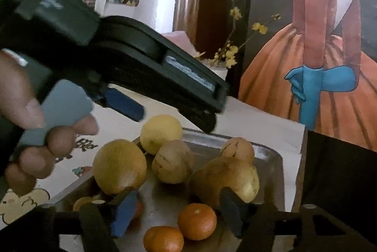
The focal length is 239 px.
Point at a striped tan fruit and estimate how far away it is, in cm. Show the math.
Location: (174, 161)
Edge pixels: (163, 182), (185, 143)
Span in pixels = sqrt((185 - 163)^2 + (182 - 143)^2) = 45 px
Physical span ≈ 4.7 cm
Depth = focal length * physical span / span in pixels = 239 * 4.7 / 45 = 25.0 cm
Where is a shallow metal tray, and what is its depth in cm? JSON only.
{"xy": [276, 167], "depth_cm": 29.2}
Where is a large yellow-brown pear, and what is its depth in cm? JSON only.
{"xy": [119, 167], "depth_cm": 21.4}
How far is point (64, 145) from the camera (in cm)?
12.0
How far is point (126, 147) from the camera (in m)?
0.232
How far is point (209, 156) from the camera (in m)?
0.331
